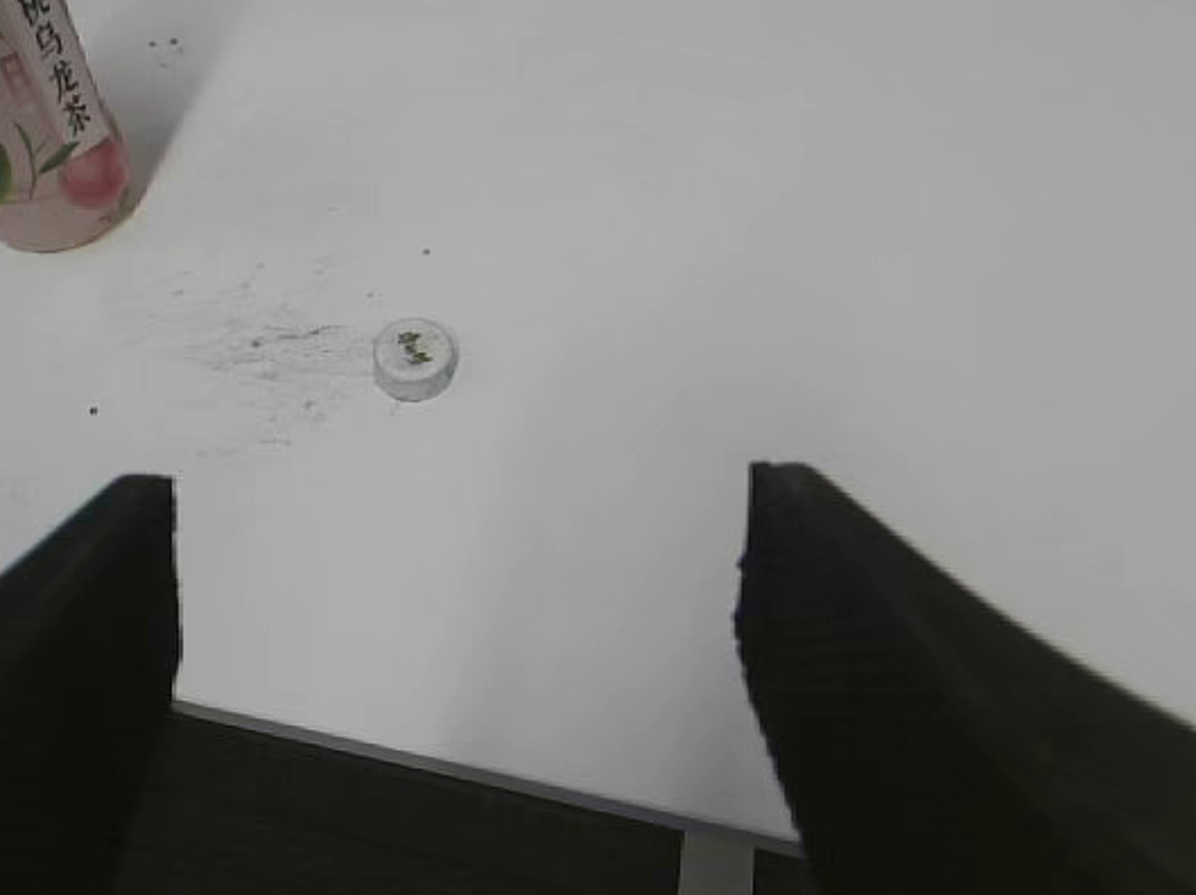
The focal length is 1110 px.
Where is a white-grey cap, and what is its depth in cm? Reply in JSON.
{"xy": [414, 351], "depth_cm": 39.4}
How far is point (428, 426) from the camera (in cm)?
38.9
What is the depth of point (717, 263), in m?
0.43
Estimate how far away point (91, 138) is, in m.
0.41
